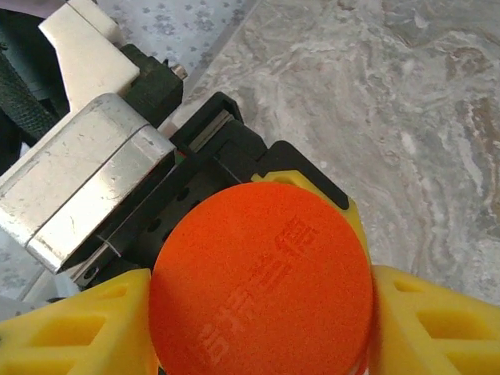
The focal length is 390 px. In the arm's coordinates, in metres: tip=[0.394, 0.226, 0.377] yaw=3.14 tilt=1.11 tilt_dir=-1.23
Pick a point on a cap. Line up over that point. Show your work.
Cap: pixel (260, 293)
Where the gripper would land: (260, 292)
Gap right in the image ~ 0.008 m
Gap up in the image ~ -0.003 m
Image right, in the arm's axes = (cos(yaw), sin(yaw)) = (cos(3.14), sin(3.14)) = (-1.000, 0.002)
Image up, in the arm's axes = (-sin(yaw), cos(yaw)) = (-0.002, -1.000)
Move = gap right * image right + gap up * image up = 0.008 * (-1.000, 0.002) + (-0.003) * (-0.002, -1.000) = (-0.008, 0.003) m
Target = tip + move = (0.394, 0.226) + (-0.008, 0.003) = (0.386, 0.229) m
Distance to move = sqrt((-0.008)**2 + 0.003**2) = 0.009 m
Already lined up (within 0.02 m)? 0.009 < 0.02, so yes
